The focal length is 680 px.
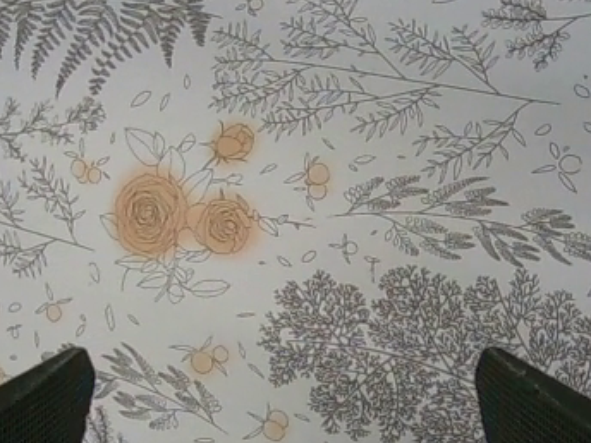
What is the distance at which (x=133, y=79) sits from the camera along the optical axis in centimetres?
34.1

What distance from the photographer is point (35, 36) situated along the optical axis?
36.1cm

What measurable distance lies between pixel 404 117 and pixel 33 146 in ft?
0.643

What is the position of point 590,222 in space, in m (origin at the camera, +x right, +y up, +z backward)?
(0.118, -0.001, -0.272)

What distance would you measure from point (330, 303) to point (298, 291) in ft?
0.054

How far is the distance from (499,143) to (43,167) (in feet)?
0.751

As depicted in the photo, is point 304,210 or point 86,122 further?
point 86,122

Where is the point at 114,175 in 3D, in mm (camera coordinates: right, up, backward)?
(-92, 23, -343)

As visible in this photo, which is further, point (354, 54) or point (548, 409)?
point (354, 54)

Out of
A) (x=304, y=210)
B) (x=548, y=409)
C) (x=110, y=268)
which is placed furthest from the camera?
(x=110, y=268)

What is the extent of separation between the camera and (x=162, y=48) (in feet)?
1.106

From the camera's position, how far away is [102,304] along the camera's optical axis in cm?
34.3

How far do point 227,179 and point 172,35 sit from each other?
0.252 ft

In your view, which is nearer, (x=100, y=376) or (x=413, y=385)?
(x=413, y=385)

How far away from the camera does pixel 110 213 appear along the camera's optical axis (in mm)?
343

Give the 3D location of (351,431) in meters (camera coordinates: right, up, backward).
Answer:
(0.025, -0.095, -0.299)

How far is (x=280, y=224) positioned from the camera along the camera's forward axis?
12.36 inches

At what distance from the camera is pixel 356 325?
0.301 m

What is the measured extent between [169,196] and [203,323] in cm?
6.4

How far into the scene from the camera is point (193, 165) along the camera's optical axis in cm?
32.9

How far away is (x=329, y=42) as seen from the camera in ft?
1.017

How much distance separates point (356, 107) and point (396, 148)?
1.02 inches

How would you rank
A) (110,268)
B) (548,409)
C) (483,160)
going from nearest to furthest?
1. (548,409)
2. (483,160)
3. (110,268)
